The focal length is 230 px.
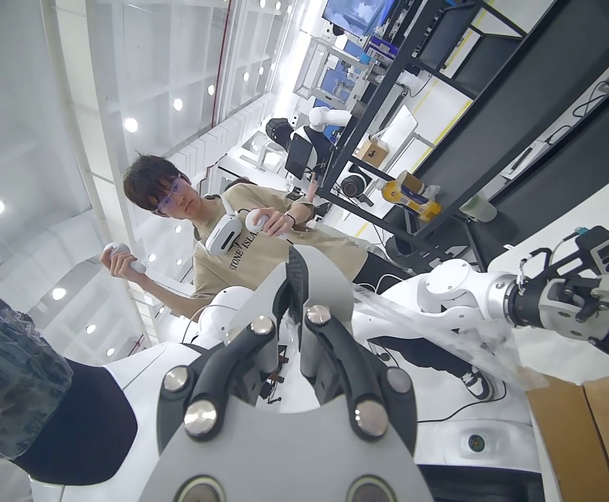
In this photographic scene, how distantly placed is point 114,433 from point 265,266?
0.60m

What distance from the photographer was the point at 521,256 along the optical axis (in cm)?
48.6

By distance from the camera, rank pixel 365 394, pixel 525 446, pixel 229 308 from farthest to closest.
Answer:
pixel 525 446 > pixel 229 308 > pixel 365 394

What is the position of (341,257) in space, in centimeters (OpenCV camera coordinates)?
(14.5, 1.4, 77.2)

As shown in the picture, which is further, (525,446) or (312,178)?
(312,178)

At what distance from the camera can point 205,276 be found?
0.86 m

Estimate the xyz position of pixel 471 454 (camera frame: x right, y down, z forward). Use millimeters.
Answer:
(499, 567, 623)

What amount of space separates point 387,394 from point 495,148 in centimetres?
71.2

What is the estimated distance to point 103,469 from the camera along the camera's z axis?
22.3 centimetres

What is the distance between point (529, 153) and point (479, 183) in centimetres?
97.7

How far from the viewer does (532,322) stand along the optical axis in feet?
0.88

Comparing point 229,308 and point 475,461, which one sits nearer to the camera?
point 229,308

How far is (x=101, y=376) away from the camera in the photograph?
0.940ft

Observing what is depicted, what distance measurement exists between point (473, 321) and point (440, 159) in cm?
62.6

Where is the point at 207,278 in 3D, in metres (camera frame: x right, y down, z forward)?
(-0.338, 0.090, 0.861)

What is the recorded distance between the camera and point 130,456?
23.8 centimetres

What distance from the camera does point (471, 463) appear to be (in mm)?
614

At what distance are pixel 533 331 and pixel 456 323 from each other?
20.9cm

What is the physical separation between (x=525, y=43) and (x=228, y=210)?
1.01 meters

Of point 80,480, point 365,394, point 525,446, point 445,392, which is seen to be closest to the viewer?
point 365,394

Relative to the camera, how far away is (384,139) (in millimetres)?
1710

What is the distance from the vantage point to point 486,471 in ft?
1.91

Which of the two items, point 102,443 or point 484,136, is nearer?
point 102,443
